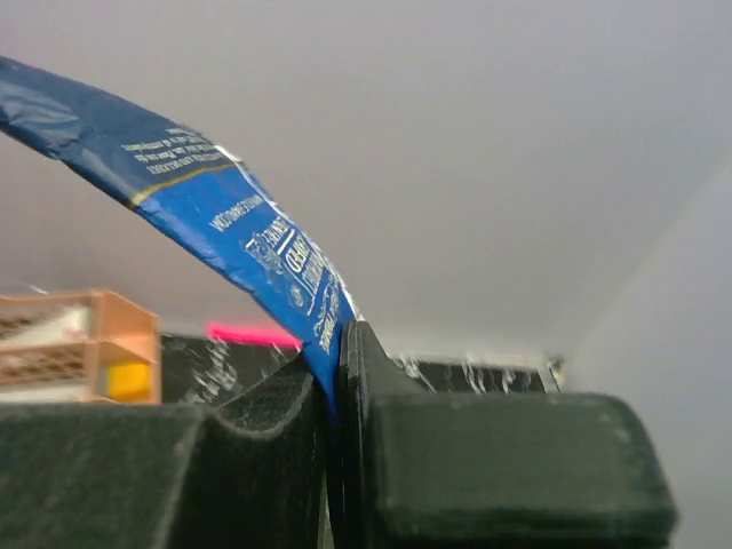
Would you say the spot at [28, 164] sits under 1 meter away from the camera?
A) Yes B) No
A

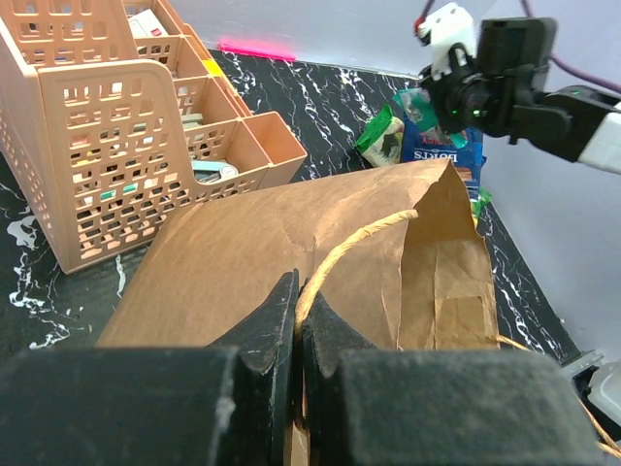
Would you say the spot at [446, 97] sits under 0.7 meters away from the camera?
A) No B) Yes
B

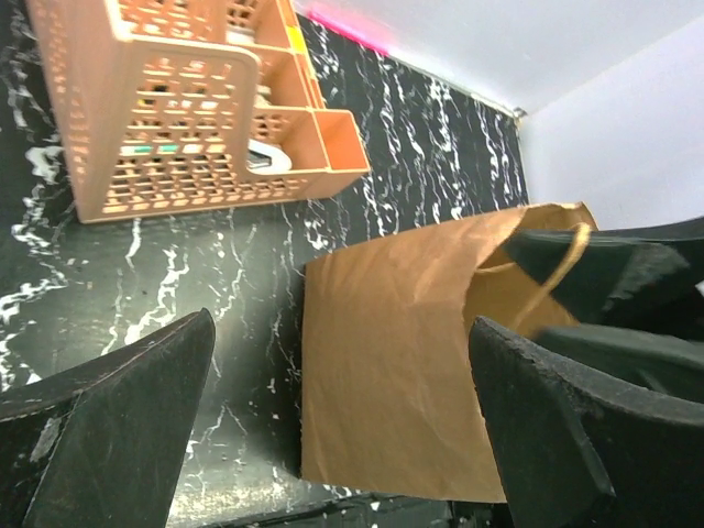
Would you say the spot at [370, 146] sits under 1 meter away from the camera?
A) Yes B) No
A

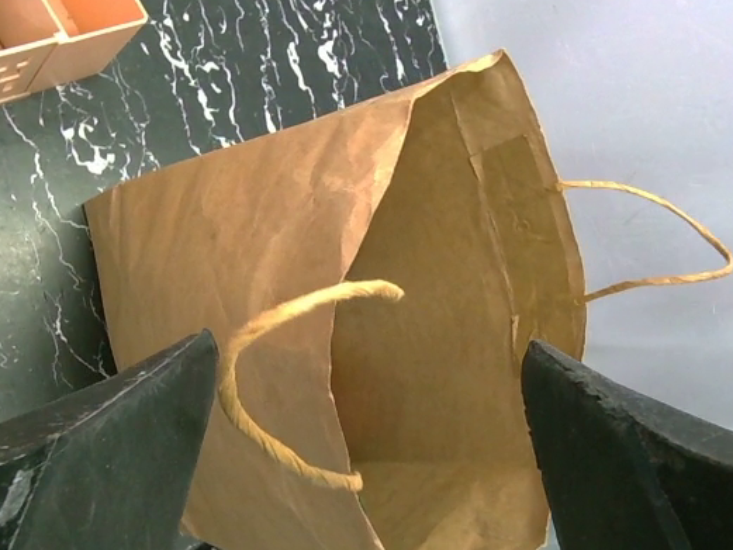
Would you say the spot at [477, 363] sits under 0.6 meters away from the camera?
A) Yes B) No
A

